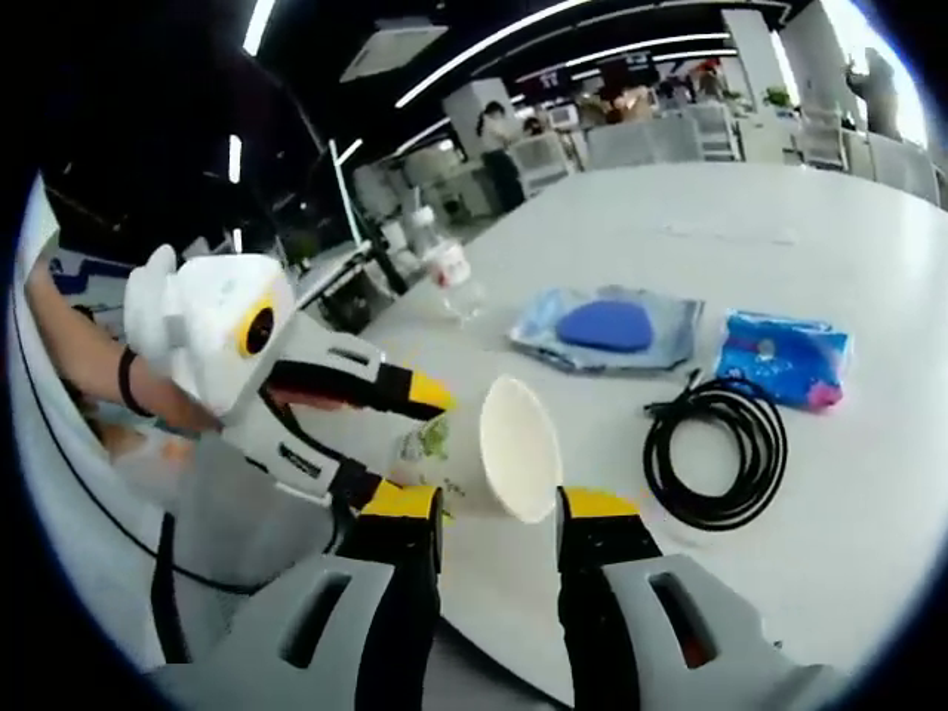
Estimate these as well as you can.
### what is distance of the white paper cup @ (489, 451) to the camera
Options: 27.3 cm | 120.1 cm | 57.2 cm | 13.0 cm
13.0 cm

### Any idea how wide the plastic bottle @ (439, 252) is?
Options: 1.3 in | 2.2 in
2.2 in

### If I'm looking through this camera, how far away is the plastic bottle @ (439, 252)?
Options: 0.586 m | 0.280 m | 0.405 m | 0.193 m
0.405 m

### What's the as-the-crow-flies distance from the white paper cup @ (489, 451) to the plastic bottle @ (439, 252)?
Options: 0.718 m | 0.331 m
0.331 m

